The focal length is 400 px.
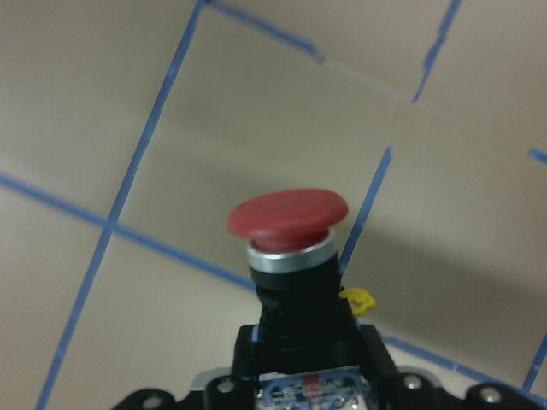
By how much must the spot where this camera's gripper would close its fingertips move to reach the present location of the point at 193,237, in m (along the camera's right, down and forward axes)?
(-0.098, -0.025, 0.250)

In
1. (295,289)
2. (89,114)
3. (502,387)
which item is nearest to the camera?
(502,387)

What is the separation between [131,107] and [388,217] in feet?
0.945

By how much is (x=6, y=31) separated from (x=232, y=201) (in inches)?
11.23

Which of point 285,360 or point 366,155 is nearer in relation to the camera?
point 285,360

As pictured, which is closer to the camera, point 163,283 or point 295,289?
point 295,289

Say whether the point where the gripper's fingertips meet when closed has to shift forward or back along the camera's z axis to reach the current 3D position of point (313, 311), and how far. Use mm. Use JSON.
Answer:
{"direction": "back", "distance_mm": 29}

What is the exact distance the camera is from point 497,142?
41.5 centimetres

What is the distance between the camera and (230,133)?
407 mm

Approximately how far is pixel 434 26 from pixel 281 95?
173 mm

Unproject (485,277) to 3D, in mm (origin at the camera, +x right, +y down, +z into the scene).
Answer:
(223, 75, 420)

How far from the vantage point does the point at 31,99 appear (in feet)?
1.315

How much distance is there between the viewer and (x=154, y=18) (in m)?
0.400

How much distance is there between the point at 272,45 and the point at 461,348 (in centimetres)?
37.5

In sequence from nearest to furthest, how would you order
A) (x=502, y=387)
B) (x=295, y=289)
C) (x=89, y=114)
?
(x=502, y=387), (x=295, y=289), (x=89, y=114)

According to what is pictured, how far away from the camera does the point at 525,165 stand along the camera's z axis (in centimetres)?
41.6

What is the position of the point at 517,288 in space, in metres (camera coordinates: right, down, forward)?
(0.258, 0.087, 0.422)

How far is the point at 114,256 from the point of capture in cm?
40.9

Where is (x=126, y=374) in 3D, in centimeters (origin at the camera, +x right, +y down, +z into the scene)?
(-15.6, 17.6, 41.4)

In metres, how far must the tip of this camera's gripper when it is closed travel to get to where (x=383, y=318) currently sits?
0.284

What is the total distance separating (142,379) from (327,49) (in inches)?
15.50

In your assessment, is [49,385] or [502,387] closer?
[502,387]

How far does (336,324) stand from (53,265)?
0.371 m

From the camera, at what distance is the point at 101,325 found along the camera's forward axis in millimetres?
412

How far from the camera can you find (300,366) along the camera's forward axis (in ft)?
0.425

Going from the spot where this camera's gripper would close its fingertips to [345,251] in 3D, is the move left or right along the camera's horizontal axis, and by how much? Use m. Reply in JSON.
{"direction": "right", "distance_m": 0.061}

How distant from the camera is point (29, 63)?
39.9cm
